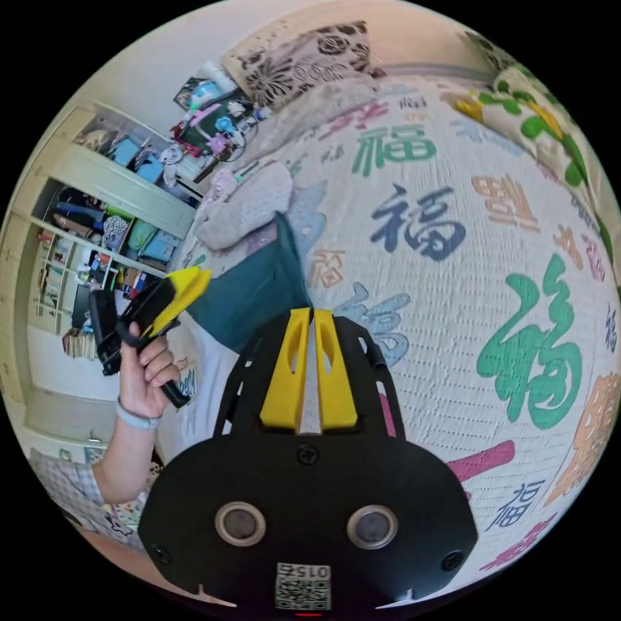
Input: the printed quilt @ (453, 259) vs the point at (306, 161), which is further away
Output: the point at (306, 161)
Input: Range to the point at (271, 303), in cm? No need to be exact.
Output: 26 centimetres
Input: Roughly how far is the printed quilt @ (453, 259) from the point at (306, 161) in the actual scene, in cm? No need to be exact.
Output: 39 centimetres
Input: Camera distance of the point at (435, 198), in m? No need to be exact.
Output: 0.17 metres
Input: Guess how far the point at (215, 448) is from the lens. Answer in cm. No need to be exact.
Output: 4 centimetres
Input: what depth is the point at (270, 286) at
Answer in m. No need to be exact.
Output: 0.26 metres
